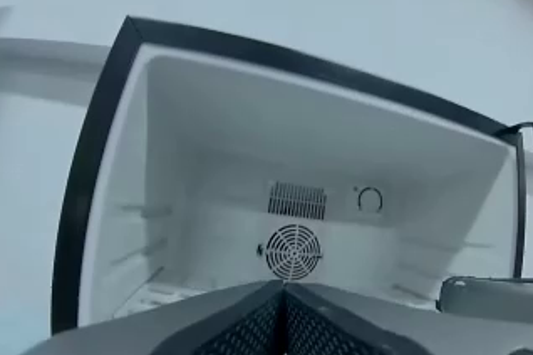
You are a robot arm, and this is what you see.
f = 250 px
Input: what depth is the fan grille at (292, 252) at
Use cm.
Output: 34.9
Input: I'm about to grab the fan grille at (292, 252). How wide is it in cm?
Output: 8.2
